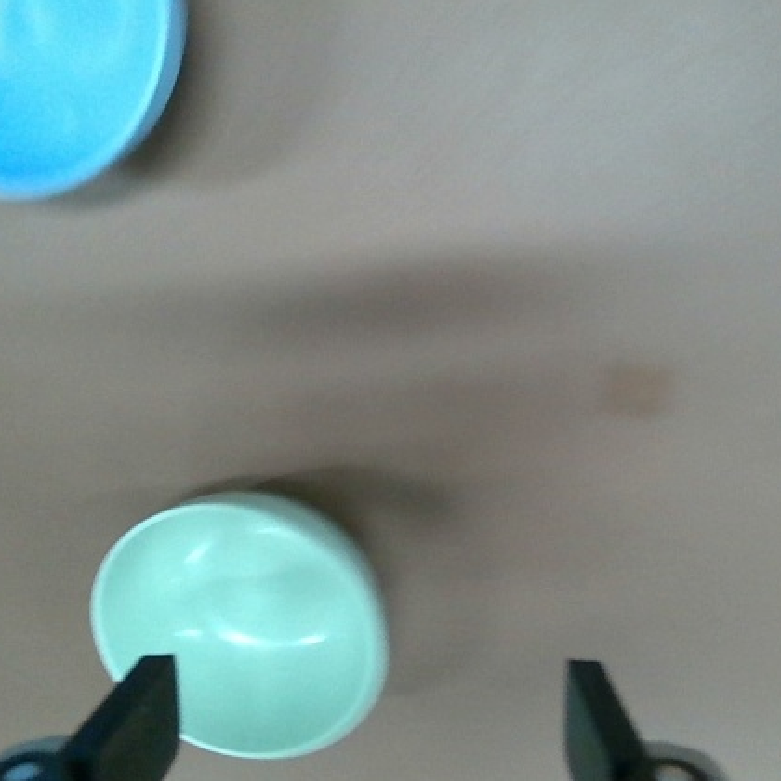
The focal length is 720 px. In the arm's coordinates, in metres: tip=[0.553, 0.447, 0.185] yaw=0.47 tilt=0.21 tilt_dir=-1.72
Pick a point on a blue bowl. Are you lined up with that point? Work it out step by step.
Blue bowl: pixel (8, 79)
Where the gripper would land: (446, 431)
Offset right in the image ≈ -0.184 m
Offset up in the image ≈ 0.155 m
Image right, in the arm's axes = (cos(yaw), sin(yaw)) = (cos(0.47), sin(0.47)) = (0.892, 0.453)
Image up, in the arm's axes = (-sin(yaw), cos(yaw)) = (-0.453, 0.892)
Move = offset right × image right + offset up × image up = -0.184 × (0.892, 0.453) + 0.155 × (-0.453, 0.892) = (-0.234, 0.055) m
New position = tip + move = (0.553, 0.447) + (-0.234, 0.055) = (0.319, 0.502) m
Distance to move = √((-0.234)² + 0.055²) = 0.240 m
Lined up (within 0.02 m)? 0.240 ≥ 0.02, so no
